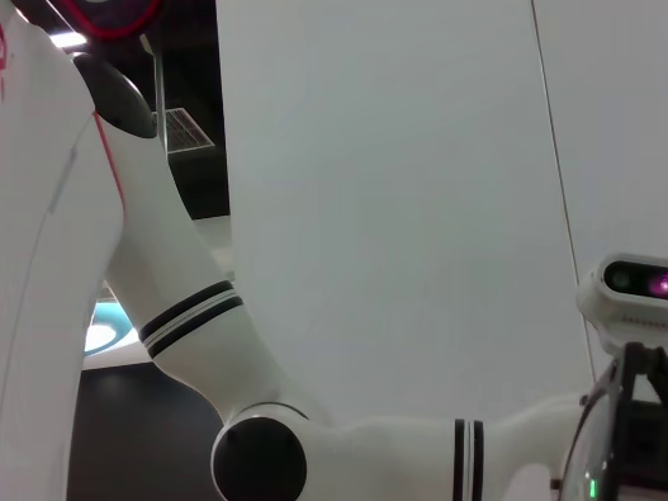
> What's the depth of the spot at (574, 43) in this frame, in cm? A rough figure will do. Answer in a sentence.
From where the picture was taken, the spot at (574, 43) is about 86 centimeters away.
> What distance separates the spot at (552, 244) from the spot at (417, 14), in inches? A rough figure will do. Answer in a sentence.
The spot at (552, 244) and the spot at (417, 14) are 12 inches apart.
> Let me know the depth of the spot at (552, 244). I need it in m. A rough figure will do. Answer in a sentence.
The spot at (552, 244) has a depth from the camera of 0.82 meters.
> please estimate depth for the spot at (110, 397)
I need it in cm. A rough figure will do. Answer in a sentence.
The range from the camera to the spot at (110, 397) is 407 centimeters.
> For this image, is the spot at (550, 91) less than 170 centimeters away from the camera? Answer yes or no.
Yes.
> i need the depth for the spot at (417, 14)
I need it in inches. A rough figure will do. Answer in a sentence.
The spot at (417, 14) appears at a camera distance of 35 inches.
